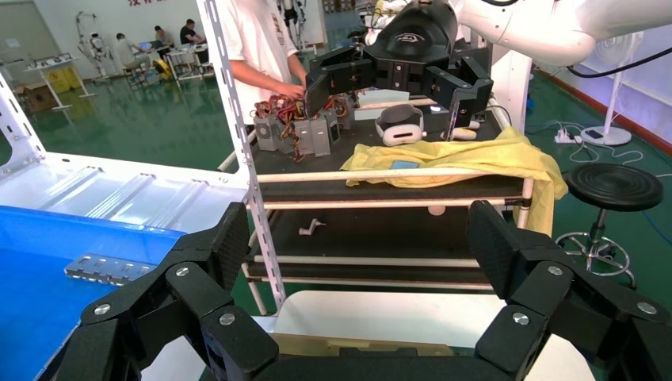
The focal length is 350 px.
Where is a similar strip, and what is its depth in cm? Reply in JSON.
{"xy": [107, 268], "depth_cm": 46.3}
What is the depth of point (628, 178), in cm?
136.8
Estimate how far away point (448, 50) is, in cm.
31.7
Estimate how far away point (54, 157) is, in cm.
73.3
